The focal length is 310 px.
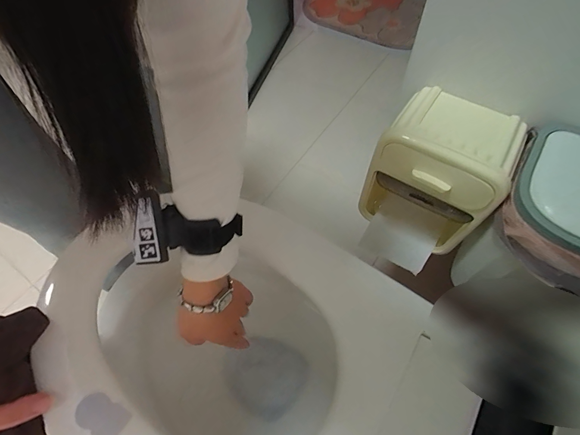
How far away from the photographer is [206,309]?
1.081ft

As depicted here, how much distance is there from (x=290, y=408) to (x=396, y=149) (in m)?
0.45

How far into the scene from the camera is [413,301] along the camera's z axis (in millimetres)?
399

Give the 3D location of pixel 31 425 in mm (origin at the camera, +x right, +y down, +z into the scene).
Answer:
(-240, 193, 291)

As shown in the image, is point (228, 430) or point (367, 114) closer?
point (228, 430)

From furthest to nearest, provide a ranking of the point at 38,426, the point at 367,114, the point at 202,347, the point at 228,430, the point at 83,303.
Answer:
the point at 367,114, the point at 202,347, the point at 228,430, the point at 83,303, the point at 38,426

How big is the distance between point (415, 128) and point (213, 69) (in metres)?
0.26

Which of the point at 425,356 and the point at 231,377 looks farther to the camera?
the point at 231,377

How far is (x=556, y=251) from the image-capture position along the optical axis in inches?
13.00

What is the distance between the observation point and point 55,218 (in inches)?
17.50

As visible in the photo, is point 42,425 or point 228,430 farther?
point 228,430

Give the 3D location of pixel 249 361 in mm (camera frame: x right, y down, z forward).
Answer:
(-72, 258, 563)

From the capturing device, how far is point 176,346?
1.734 feet

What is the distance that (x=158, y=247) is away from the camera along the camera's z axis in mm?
299

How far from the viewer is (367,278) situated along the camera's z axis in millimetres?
422

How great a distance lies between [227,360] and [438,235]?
42.2 centimetres

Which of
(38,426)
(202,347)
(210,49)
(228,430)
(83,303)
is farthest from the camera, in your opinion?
(202,347)

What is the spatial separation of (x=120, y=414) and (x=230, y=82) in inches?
13.33

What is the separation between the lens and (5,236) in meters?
0.92

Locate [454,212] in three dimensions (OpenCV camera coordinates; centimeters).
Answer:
(21.8, -0.6, 41.6)

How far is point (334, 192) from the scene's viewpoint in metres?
1.46

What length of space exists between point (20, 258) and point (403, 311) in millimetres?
1071

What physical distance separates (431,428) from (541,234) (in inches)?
9.47
